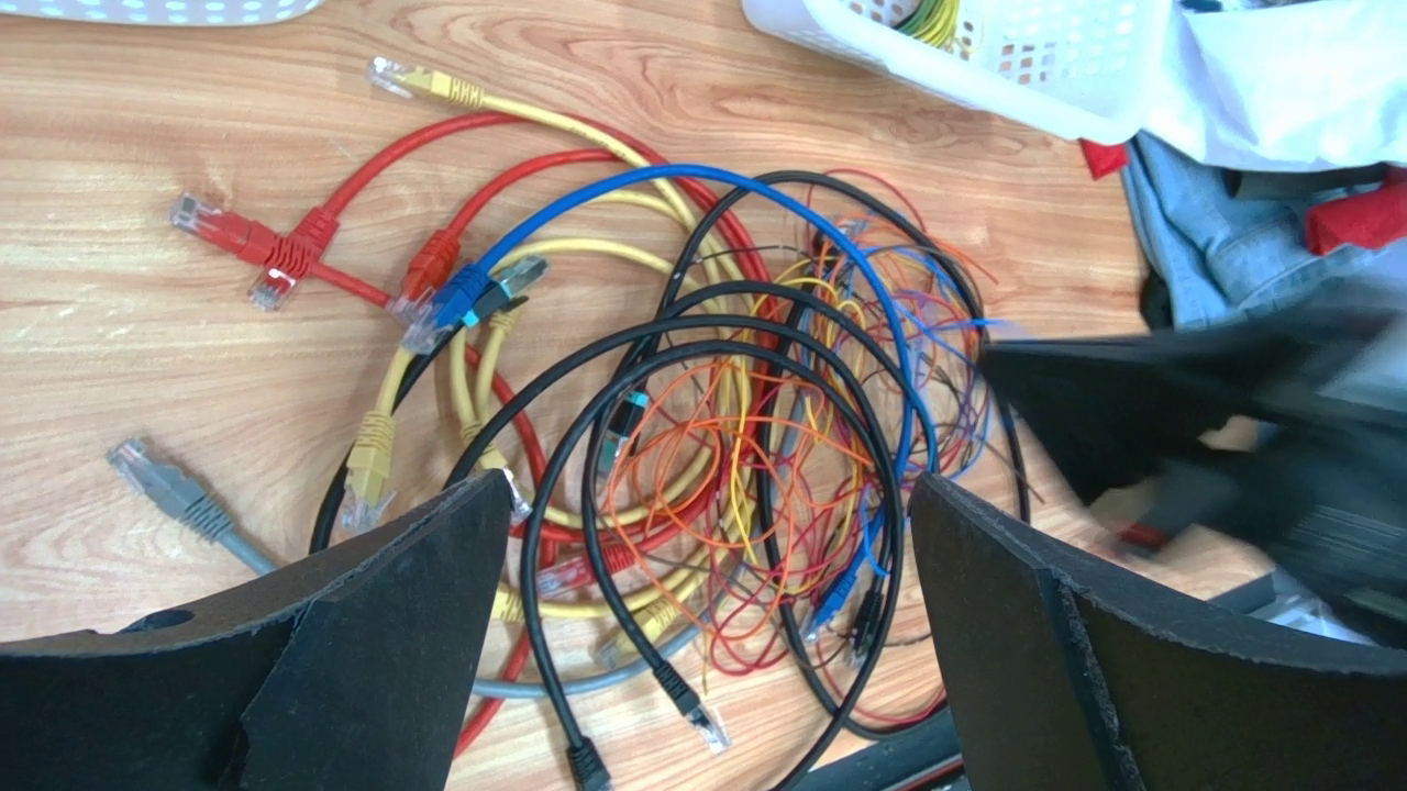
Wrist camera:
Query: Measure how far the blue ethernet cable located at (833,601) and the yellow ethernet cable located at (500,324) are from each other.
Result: 21.6 centimetres
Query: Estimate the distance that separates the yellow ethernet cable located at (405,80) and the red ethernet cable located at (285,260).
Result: 9.2 centimetres
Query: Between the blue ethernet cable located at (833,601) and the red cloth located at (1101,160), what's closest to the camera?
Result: The blue ethernet cable
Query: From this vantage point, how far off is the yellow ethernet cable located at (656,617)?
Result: 32.4 centimetres
